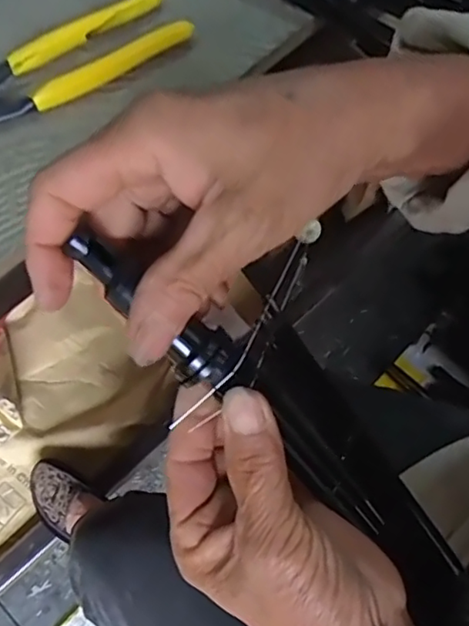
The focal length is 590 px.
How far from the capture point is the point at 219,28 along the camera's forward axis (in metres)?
0.388

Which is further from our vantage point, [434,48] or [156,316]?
[434,48]

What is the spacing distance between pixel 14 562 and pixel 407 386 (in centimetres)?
73.2

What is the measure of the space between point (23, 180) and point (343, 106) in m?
0.218

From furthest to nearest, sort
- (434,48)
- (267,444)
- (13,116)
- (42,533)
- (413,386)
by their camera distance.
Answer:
(413,386)
(42,533)
(13,116)
(434,48)
(267,444)

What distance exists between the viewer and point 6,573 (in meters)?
0.867

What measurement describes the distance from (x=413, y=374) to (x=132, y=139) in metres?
1.016

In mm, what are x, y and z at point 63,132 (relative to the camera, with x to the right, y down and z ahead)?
(-101, -106, 355)

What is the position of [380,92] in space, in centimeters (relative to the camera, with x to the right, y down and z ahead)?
(4.5, -6.8, 19.1)

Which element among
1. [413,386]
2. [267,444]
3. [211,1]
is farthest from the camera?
[413,386]

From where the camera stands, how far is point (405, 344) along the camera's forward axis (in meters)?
1.171

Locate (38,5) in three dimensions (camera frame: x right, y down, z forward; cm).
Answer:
(-13.0, -20.2, 40.1)

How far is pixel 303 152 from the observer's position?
0.596 ft

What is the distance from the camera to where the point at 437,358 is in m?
1.123

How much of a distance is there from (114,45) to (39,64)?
0.048 m

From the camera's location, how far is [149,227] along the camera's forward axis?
0.221m

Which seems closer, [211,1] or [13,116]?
[13,116]

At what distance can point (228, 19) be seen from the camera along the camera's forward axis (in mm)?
391

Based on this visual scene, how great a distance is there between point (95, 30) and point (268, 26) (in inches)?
4.22

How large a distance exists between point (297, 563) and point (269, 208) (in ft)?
0.380

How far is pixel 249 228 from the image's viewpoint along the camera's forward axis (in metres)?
0.182

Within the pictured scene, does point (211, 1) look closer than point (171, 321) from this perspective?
No

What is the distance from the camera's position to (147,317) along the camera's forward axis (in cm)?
18.9
